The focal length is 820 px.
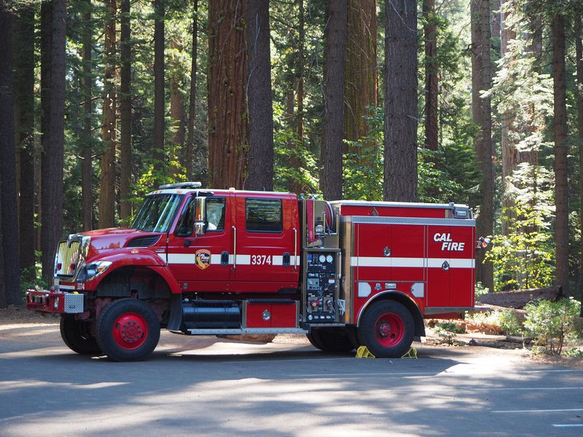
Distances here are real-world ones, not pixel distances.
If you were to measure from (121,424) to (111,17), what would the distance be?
3037 cm

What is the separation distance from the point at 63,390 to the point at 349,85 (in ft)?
66.5

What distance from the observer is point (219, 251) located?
1400cm

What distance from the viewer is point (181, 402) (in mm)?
9398

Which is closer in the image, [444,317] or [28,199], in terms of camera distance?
[444,317]

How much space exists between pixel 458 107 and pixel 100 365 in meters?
33.1

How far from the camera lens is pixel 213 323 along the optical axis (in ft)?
45.6

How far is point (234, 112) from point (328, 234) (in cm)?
511

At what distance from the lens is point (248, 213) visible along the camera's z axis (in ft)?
46.9

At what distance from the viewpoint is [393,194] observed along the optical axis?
17.6 metres

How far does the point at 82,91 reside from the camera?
1433 inches

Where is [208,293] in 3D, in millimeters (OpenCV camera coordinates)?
(-1445, 1306, 14273)

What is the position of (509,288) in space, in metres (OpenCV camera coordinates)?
(10.87, 3.50, 41.03)

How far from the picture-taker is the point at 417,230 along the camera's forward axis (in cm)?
1517

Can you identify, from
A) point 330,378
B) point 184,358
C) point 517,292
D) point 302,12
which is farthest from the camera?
point 302,12

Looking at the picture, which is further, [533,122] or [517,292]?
[533,122]

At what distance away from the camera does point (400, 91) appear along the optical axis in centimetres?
1766

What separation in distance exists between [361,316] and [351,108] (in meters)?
14.8

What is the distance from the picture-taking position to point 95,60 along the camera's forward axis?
35594 mm

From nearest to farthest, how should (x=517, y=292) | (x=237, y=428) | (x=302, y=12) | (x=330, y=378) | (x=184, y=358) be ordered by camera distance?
(x=237, y=428), (x=330, y=378), (x=184, y=358), (x=517, y=292), (x=302, y=12)

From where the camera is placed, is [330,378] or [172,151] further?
[172,151]

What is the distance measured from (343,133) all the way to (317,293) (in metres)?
11.8

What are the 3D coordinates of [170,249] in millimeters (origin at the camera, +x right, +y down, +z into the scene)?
(-2014, 514, 13680)
